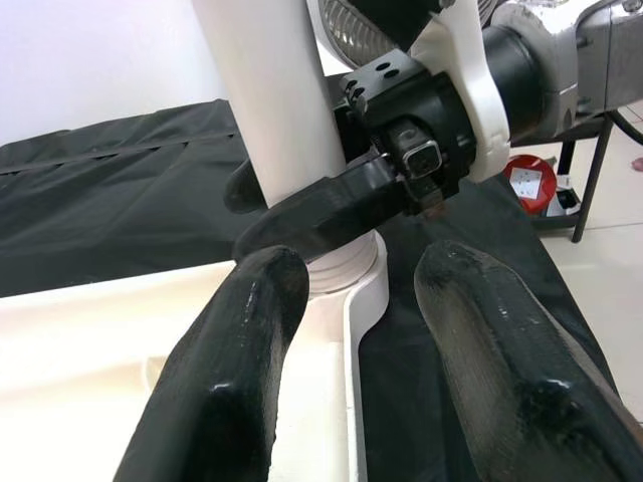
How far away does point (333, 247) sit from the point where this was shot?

Approximately 14.9 cm.

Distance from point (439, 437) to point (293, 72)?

Approximately 14.8 cm.

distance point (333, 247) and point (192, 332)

Approximately 8.6 cm.

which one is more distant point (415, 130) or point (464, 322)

Point (415, 130).

